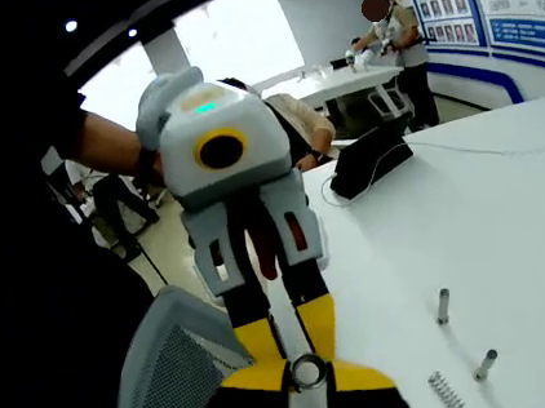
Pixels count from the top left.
please estimate depth for the spot at pixel (136, 364)
Answer in centimeters. Leave out the unit. 22.0
depth from camera for the spot at pixel (345, 106)
Answer in centimeters. Leave out the unit. 258.2
What is the Euclidean distance between the spot at pixel (302, 8) and the spot at pixel (186, 167)? Answer in centimeters. Leave out the unit. 456.5
